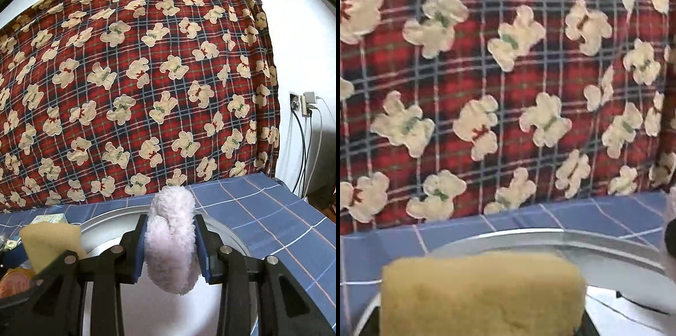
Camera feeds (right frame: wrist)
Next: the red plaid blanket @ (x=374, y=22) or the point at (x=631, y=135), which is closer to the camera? the red plaid blanket @ (x=374, y=22)
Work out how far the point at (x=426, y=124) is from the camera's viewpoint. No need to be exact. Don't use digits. forty centimetres
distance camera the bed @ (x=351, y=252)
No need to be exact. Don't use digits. thirty-four centimetres
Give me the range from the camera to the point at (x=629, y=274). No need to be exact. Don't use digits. twenty-nine centimetres
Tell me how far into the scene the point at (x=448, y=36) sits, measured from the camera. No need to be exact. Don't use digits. thirty-seven centimetres
